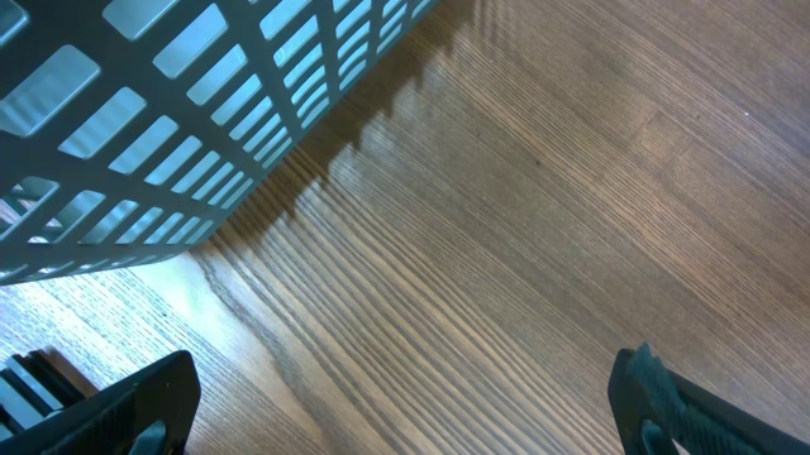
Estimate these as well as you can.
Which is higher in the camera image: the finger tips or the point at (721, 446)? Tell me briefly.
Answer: The finger tips are higher in the camera image.
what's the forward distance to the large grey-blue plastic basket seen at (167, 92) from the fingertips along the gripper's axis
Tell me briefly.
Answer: About 6.9 cm, forward only.
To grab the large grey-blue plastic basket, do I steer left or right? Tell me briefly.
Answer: Left, that's it.
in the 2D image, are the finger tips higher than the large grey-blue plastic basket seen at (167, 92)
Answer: No.
